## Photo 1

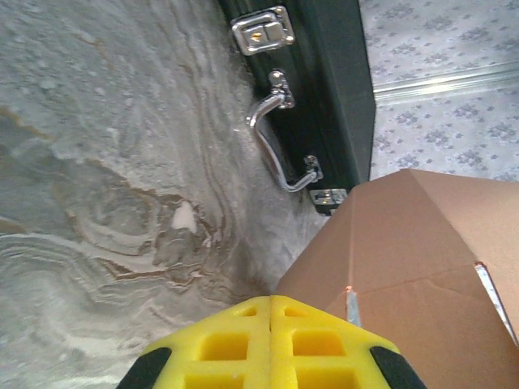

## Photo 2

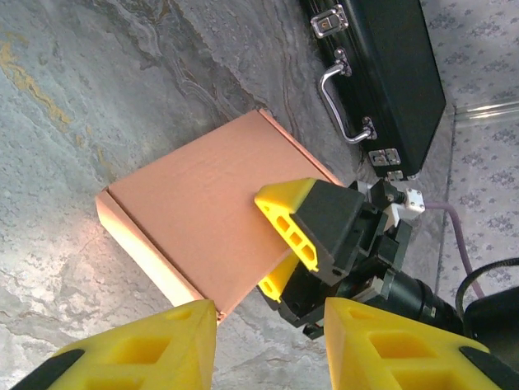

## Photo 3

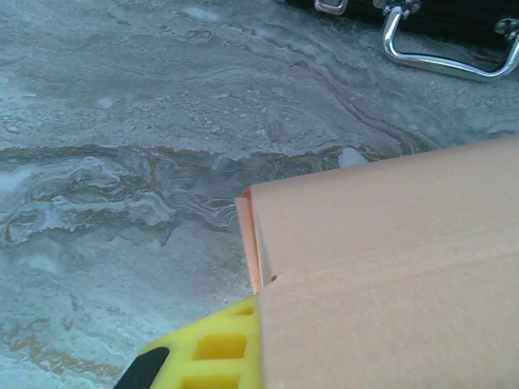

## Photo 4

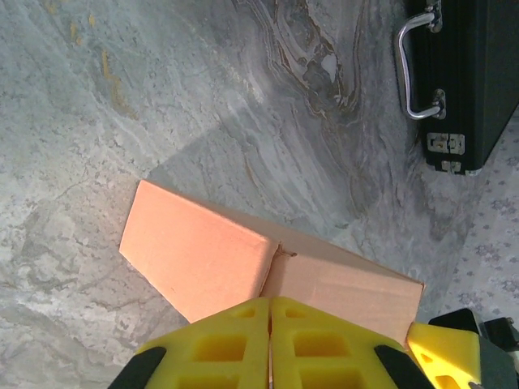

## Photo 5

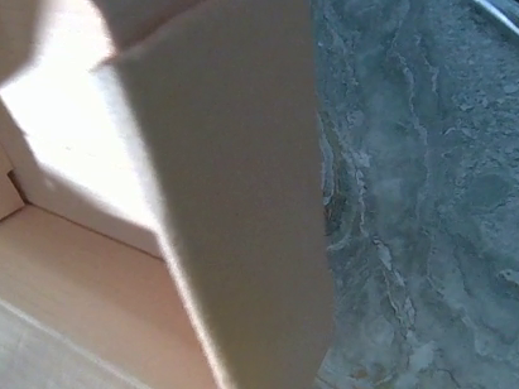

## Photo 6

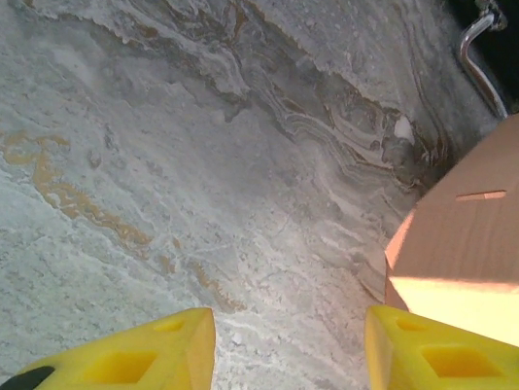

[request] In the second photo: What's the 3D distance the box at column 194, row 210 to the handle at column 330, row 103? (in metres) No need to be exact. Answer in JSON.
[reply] {"answer_m": 0.26}
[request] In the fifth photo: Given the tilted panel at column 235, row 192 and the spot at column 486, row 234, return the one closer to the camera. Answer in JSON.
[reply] {"answer": "tilted panel at column 235, row 192"}
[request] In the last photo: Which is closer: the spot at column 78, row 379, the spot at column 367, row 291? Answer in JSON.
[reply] {"answer": "spot at column 78, row 379"}
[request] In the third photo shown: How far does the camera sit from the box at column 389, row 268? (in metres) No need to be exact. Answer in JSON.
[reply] {"answer_m": 0.07}
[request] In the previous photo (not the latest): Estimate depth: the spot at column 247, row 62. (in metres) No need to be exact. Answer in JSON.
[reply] {"answer_m": 0.07}
